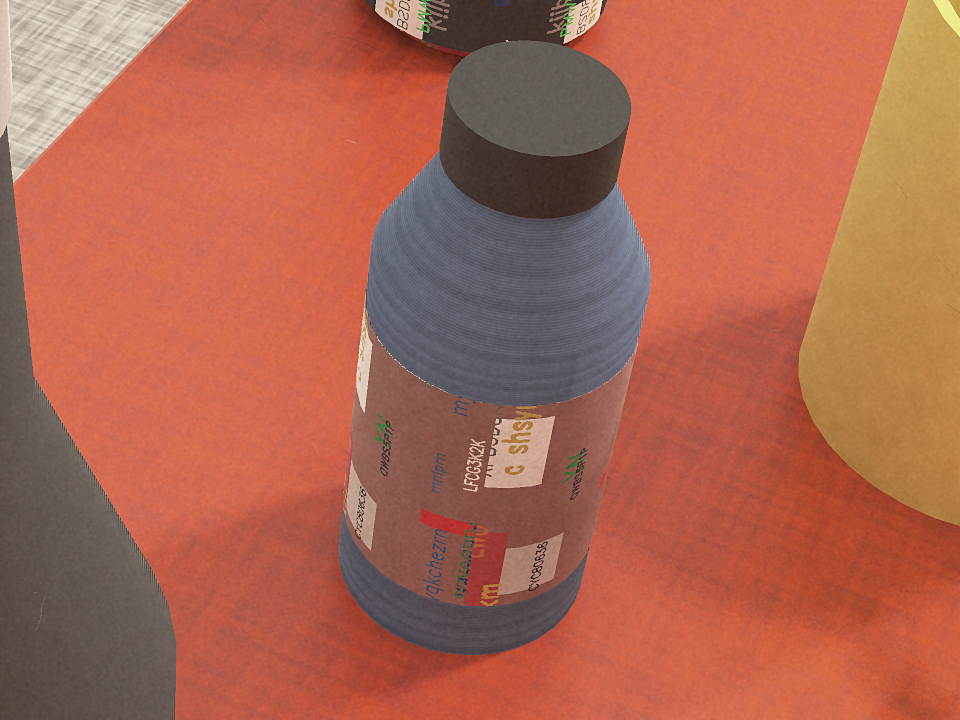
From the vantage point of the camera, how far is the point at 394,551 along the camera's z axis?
401 millimetres

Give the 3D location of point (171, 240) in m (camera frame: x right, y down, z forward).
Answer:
(-0.069, -0.027, 0.487)

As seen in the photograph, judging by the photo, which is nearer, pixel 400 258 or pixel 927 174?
pixel 400 258

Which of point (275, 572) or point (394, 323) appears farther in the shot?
point (275, 572)

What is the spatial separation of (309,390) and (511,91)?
12.6 cm

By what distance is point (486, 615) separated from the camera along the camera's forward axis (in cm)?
40.6

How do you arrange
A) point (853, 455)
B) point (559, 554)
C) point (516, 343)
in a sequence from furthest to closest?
point (853, 455)
point (559, 554)
point (516, 343)

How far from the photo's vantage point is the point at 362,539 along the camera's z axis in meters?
0.408

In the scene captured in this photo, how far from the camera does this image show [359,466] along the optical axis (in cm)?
39.9

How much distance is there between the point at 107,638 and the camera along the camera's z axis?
21.8 cm

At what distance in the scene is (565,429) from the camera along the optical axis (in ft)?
1.229

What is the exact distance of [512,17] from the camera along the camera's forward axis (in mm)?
533

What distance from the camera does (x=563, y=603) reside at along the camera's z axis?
419 millimetres

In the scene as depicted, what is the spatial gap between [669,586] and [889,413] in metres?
0.059

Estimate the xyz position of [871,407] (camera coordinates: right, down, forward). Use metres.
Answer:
(0.081, 0.010, 0.449)

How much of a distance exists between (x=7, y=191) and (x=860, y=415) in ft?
0.968

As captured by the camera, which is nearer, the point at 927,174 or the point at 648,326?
the point at 927,174

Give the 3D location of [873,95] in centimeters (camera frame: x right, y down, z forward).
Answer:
(10.1, -6.8, 55.7)

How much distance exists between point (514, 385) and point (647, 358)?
0.392 feet

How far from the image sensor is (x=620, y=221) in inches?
14.31

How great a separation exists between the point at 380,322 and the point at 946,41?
0.384 feet

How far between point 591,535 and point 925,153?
0.096 meters

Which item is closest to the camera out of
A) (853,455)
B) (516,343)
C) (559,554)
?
(516,343)
